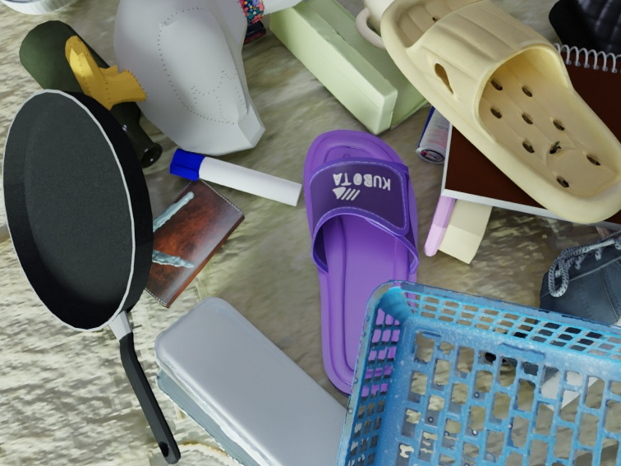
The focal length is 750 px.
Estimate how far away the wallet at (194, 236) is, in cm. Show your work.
Opposite edges: (224, 197), (146, 290)
Physical size across the line of sight ~ 12.3 cm
Size in the image = sqrt((224 - 146)**2 + (290 - 197)**2) = 121 px
Depth = focal length * physical size / size in the image = 750 * 12.3 / 121 = 76.2 cm
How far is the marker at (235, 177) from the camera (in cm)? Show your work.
Opposite edges: (171, 161), (300, 194)
Physical size across the line of sight ~ 13.6 cm
Size in the image = sqrt((300 - 171)**2 + (194 - 161)**2) = 133 px
Depth = focal length * physical size / size in the image = 750 * 13.6 / 133 = 76.7 cm
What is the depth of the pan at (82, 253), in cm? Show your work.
Opposite edges: (114, 118), (164, 456)
Physical size across the line of sight ~ 31.0 cm
Size in the image = sqrt((164 - 114)**2 + (456 - 118)**2) = 342 px
Depth = focal length * physical size / size in the image = 750 * 31.0 / 342 = 68.0 cm
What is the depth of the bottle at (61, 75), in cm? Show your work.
Opposite edges: (31, 29), (159, 158)
Physical size across the line of sight ~ 19.9 cm
Size in the image = sqrt((159 - 31)**2 + (158 - 29)**2) = 182 px
Depth = focal length * physical size / size in the image = 750 * 19.9 / 182 = 82.0 cm
